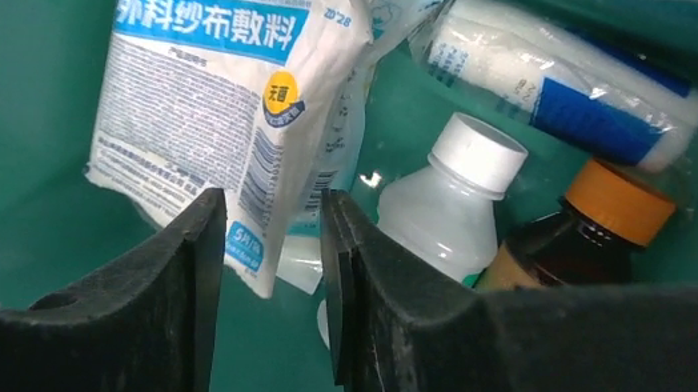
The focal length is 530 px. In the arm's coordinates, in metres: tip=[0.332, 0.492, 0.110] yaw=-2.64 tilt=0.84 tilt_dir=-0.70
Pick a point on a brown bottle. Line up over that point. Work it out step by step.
Brown bottle: at (609, 216)
Where the gripper would land: (286, 189)
Offset right in the image ≈ 0.092 m
Offset up in the image ≈ -0.011 m
Image right, in the arm's axes = (cos(yaw), sin(yaw)) = (cos(-2.64), sin(-2.64)) = (-0.877, -0.481)
Image up, in the arm's axes = (-sin(yaw), cos(yaw)) = (0.481, -0.877)
Move = offset right × image right + offset up × image up = 0.092 × (-0.877, -0.481) + (-0.011) × (0.481, -0.877) = (-0.086, -0.035) m
Target = tip + move = (0.332, 0.492) + (-0.086, -0.035) = (0.246, 0.457) m
Distance to move = √((-0.086)² + (-0.035)²) = 0.093 m
Lined up already (within 0.02 m)? 0.093 ≥ 0.02, so no
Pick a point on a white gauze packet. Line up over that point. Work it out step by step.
White gauze packet: at (243, 20)
Where the gripper would land: (286, 189)
Offset right in the image ≈ -0.012 m
Offset up in the image ≈ 0.050 m
Image right, in the arm's axes = (cos(yaw), sin(yaw)) = (cos(-2.64), sin(-2.64)) = (-0.877, -0.481)
Image up, in the arm's axes = (-sin(yaw), cos(yaw)) = (0.481, -0.877)
Move = offset right × image right + offset up × image up = -0.012 × (-0.877, -0.481) + 0.050 × (0.481, -0.877) = (0.035, -0.038) m
Target = tip + move = (0.332, 0.492) + (0.035, -0.038) = (0.367, 0.454) m
Distance to move = √(0.035² + (-0.038)²) = 0.052 m
Lined up already (within 0.02 m)? 0.052 ≥ 0.02, so no
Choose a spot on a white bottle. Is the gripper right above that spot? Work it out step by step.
White bottle: at (434, 211)
Where the gripper would land: (286, 189)
Offset right in the image ≈ 0.039 m
Offset up in the image ≈ -0.012 m
Image right, in the arm's axes = (cos(yaw), sin(yaw)) = (cos(-2.64), sin(-2.64)) = (-0.877, -0.481)
Image up, in the arm's axes = (-sin(yaw), cos(yaw)) = (0.481, -0.877)
Move = offset right × image right + offset up × image up = 0.039 × (-0.877, -0.481) + (-0.012) × (0.481, -0.877) = (-0.040, -0.008) m
Target = tip + move = (0.332, 0.492) + (-0.040, -0.008) = (0.292, 0.484) m
Distance to move = √((-0.040)² + (-0.008)²) = 0.041 m
Lined up (within 0.02 m)? 0.041 ≥ 0.02, so no
